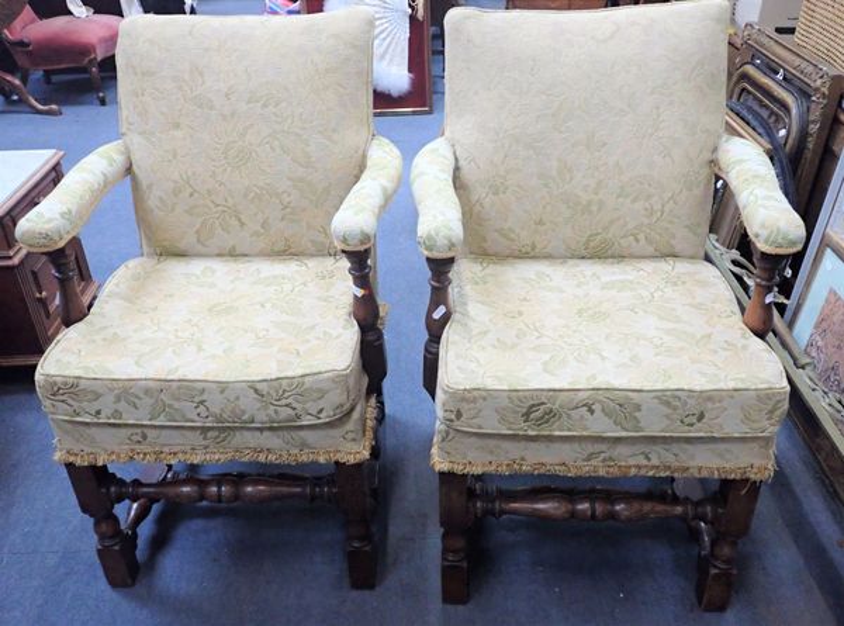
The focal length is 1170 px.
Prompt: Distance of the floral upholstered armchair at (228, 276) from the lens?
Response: 2.21 m

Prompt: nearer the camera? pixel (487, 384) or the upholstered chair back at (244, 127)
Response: Pixel (487, 384)

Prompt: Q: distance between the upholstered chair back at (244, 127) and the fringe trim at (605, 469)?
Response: 0.94 m

